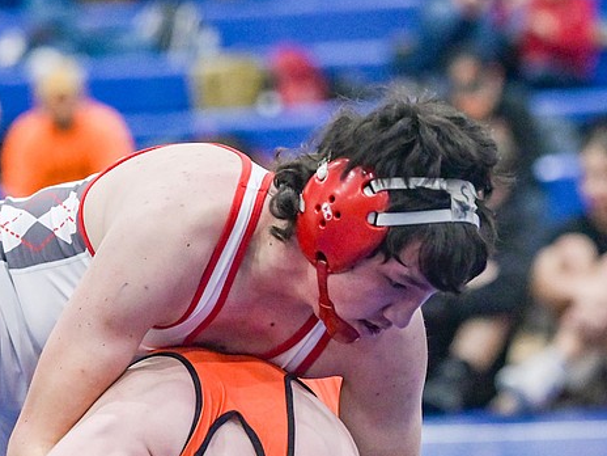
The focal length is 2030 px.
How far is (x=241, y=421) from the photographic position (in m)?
3.03

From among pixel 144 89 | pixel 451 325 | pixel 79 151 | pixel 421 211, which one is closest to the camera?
pixel 421 211

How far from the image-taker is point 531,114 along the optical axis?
845cm

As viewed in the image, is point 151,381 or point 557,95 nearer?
point 151,381

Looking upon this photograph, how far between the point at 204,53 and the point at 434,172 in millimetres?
7881

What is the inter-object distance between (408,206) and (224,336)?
1.59ft

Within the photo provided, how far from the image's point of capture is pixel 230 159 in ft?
10.6

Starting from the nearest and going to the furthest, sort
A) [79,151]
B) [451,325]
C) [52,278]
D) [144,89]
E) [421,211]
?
[421,211], [52,278], [451,325], [79,151], [144,89]

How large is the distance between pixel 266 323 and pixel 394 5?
773cm

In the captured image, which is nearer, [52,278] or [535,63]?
[52,278]

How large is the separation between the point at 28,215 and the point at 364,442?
32.0 inches

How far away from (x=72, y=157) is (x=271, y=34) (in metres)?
2.45

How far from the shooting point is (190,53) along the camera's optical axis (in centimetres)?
1075

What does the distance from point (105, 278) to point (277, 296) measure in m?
0.29

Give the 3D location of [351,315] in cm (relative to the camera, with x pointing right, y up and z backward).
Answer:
(7, -13, -300)

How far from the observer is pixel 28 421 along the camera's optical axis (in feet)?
10.1

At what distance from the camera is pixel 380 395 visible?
319 cm

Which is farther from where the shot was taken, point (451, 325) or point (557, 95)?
point (557, 95)

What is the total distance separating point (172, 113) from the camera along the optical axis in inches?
416

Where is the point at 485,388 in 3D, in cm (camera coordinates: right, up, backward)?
(67, -59, -747)

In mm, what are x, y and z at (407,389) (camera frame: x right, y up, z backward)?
(163, -253, -3187)

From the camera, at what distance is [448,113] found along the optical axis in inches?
120

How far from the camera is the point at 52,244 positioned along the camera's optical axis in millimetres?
3561
